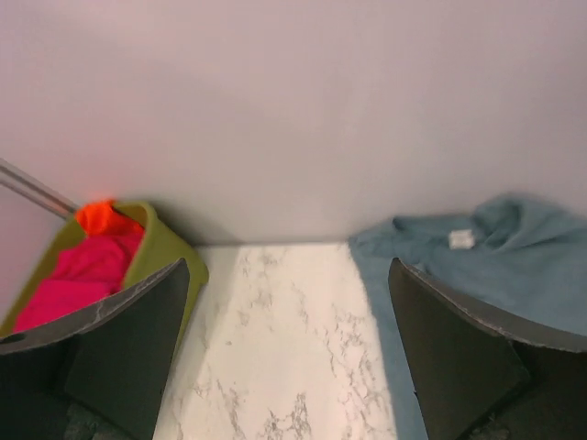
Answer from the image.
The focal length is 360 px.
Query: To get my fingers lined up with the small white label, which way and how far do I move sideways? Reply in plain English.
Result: Should be 21.4cm right.
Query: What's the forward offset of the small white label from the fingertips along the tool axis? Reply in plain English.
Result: 18.8cm or so.
